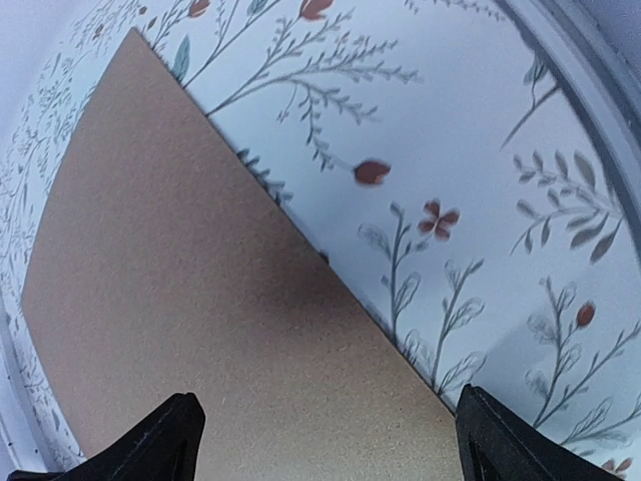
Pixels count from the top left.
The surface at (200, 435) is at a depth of 9.7 cm.
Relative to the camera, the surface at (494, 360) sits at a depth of 9.2 cm.
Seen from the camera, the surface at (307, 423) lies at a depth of 11.8 cm.
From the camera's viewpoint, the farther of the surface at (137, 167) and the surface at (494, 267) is the surface at (137, 167).
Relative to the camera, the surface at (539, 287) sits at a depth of 8.7 cm.
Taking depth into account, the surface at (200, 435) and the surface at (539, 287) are 11.8 cm apart.
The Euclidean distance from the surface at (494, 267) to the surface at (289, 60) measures 10.4 cm.
